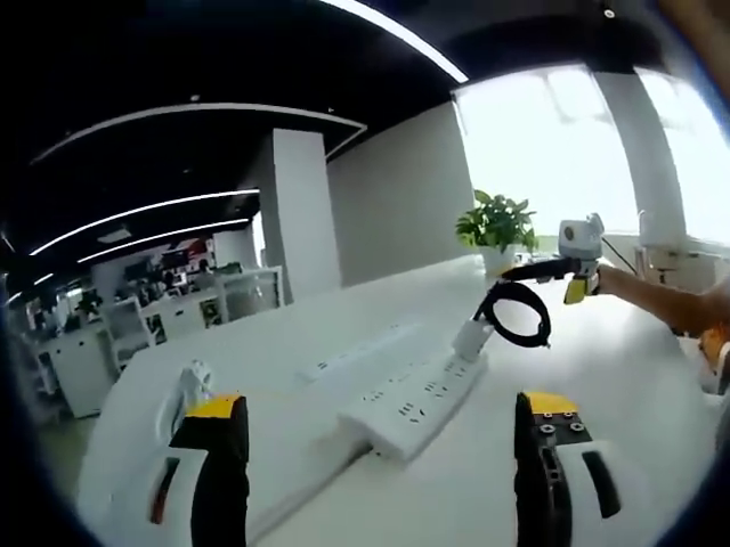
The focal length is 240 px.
Work out how far point 475,434 is from the camera's viewpoint.
Roughly 0.6 feet from the viewpoint.
What is the Euclidean distance between point 314,466 and point 536,430?
Straight line: 0.6 feet.
Next, the distance between point 365,266 and point 176,261.
12.1 feet
am i right that point 314,466 is further from camera than point 176,261
Write 1 for yes and 0 for no.
0
